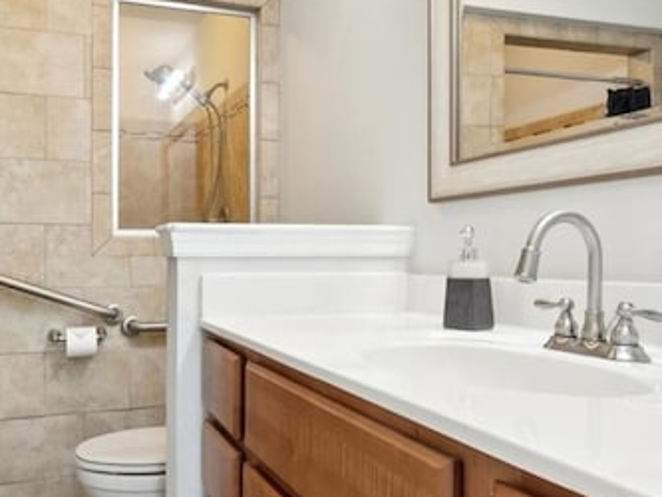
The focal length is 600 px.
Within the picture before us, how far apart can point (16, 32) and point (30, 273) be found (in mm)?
847

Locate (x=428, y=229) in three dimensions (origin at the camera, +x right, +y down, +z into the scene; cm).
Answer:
(23, -4, 153)

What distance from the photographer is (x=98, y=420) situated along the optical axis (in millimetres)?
2082

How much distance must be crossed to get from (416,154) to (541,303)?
0.67m

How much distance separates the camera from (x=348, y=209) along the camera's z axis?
1.90 m

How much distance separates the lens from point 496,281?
130 centimetres

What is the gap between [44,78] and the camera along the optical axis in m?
2.02

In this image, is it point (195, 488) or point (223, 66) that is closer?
point (195, 488)

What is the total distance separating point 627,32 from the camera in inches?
43.8

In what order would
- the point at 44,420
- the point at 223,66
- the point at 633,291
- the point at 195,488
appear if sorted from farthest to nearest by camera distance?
the point at 223,66 > the point at 44,420 > the point at 195,488 > the point at 633,291

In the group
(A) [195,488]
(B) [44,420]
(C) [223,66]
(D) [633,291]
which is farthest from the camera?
(C) [223,66]

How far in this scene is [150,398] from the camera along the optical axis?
2.18 meters

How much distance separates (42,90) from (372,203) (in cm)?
124

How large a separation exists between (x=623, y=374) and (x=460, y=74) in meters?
0.83

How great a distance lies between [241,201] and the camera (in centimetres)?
243

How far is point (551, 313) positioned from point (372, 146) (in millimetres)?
791

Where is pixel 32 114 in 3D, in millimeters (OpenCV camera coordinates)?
(-1059, -479, 2000)

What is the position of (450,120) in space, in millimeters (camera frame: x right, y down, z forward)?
(264, -294, 1452)

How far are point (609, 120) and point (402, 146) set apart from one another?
61 cm

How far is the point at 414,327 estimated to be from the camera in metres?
1.25

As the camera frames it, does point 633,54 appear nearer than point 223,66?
Yes

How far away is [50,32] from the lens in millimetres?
2032

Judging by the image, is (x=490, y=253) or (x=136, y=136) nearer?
(x=490, y=253)
